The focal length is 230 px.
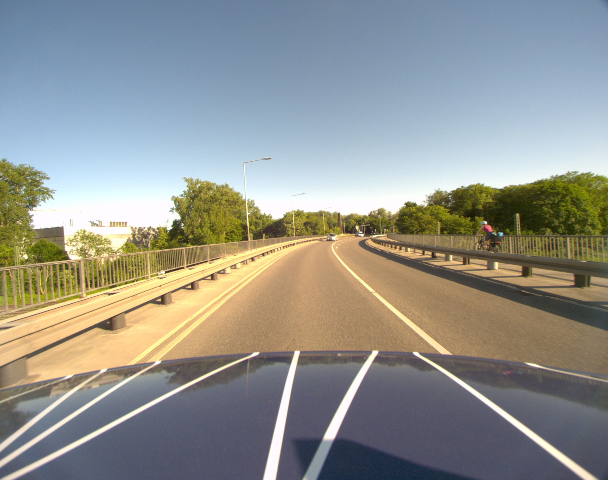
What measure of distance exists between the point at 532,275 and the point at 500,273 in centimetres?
102

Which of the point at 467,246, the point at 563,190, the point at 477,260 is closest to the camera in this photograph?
the point at 477,260

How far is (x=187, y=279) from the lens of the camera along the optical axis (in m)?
5.23

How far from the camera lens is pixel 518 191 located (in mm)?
74652

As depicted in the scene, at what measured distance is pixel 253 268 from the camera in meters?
11.0

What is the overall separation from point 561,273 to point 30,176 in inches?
4397

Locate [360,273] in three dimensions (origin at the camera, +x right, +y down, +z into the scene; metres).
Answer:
(2.26, 1.37, 9.50)

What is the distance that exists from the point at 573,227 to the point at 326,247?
82086mm

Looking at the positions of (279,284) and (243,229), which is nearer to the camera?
(279,284)

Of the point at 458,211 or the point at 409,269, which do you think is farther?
the point at 458,211

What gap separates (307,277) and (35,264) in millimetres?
77835

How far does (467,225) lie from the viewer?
68.6 metres

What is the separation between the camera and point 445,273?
907 centimetres

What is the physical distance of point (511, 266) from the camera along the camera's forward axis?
23.2ft

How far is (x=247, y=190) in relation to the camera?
21675mm

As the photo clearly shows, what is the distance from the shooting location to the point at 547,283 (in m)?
6.67

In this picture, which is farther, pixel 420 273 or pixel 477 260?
pixel 420 273

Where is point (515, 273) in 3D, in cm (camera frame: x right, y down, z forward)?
(710, 114, 805)

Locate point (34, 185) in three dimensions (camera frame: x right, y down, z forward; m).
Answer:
(-86.15, -17.35, 70.45)

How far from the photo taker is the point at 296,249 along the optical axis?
23.7 m

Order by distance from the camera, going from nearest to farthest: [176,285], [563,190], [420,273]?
[176,285] → [420,273] → [563,190]

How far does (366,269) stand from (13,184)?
356 ft

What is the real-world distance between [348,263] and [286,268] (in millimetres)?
3501
